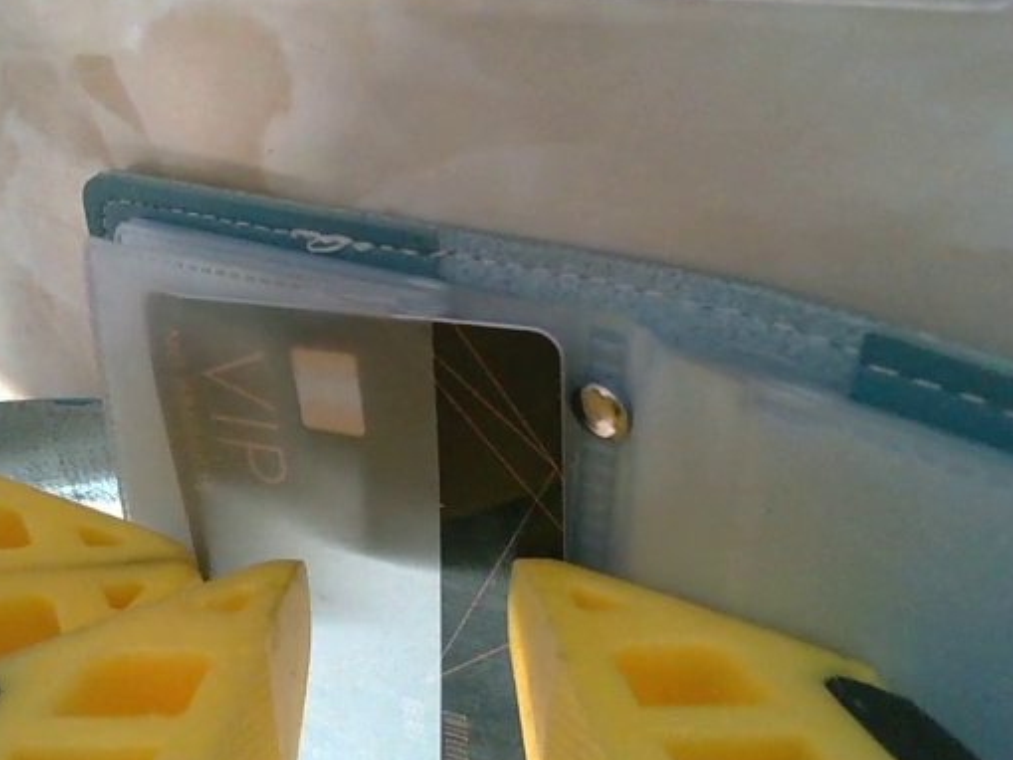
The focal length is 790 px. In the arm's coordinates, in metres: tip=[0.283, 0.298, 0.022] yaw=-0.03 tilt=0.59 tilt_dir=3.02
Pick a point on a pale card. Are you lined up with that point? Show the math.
Pale card: at (271, 414)
Spot straight below the gripper: (432, 575)
Error right in the picture ≈ -0.023 m
Error up in the picture ≈ 0.016 m
Picture right, in the arm's axes = (cos(yaw), sin(yaw)) = (cos(-0.03), sin(-0.03)) = (1.000, -0.030)
Picture up, in the arm's axes = (-sin(yaw), cos(yaw)) = (0.030, 1.000)
Move = error right × picture right + error up × picture up = -0.023 × (1.000, -0.030) + 0.016 × (0.030, 1.000) = (-0.023, 0.017) m
New position = tip + move = (0.283, 0.298) + (-0.023, 0.017) = (0.260, 0.315) m
Distance to move = √((-0.023)² + 0.017²) = 0.029 m
Lined up (within 0.02 m)? 0.029 ≥ 0.02, so no
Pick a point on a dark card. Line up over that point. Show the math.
Dark card: at (498, 434)
Spot straight below the gripper: (432, 575)
Error right in the picture ≈ 0.007 m
Error up in the picture ≈ 0.022 m
Picture right, in the arm's axes = (cos(yaw), sin(yaw)) = (cos(-0.03), sin(-0.03)) = (1.000, -0.030)
Picture up, in the arm's axes = (-sin(yaw), cos(yaw)) = (0.030, 1.000)
Move = error right × picture right + error up × picture up = 0.007 × (1.000, -0.030) + 0.022 × (0.030, 1.000) = (0.008, 0.022) m
New position = tip + move = (0.283, 0.298) + (0.008, 0.022) = (0.291, 0.320) m
Distance to move = √(0.008² + 0.022²) = 0.023 m
Lined up already (within 0.02 m)? 0.023 ≥ 0.02, so no
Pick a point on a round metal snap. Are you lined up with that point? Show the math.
Round metal snap: at (598, 408)
Spot straight below the gripper: (432, 575)
Error right in the picture ≈ 0.017 m
Error up in the picture ≈ 0.028 m
Picture right, in the arm's axes = (cos(yaw), sin(yaw)) = (cos(-0.03), sin(-0.03)) = (1.000, -0.030)
Picture up, in the arm's axes = (-sin(yaw), cos(yaw)) = (0.030, 1.000)
Move = error right × picture right + error up × picture up = 0.017 × (1.000, -0.030) + 0.028 × (0.030, 1.000) = (0.018, 0.027) m
New position = tip + move = (0.283, 0.298) + (0.018, 0.027) = (0.301, 0.325) m
Distance to move = √(0.018² + 0.027²) = 0.032 m
Lined up (within 0.02 m)? 0.032 ≥ 0.02, so no
